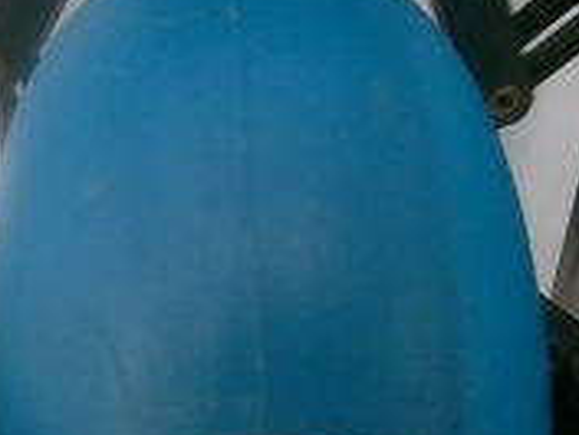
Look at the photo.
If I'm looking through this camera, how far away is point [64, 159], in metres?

0.068 metres

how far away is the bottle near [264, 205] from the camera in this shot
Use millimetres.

65 millimetres

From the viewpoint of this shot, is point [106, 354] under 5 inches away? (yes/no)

yes

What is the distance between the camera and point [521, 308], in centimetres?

7.3 centimetres

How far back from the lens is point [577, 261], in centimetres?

44.8 centimetres

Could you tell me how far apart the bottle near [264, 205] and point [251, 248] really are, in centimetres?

0.4 centimetres

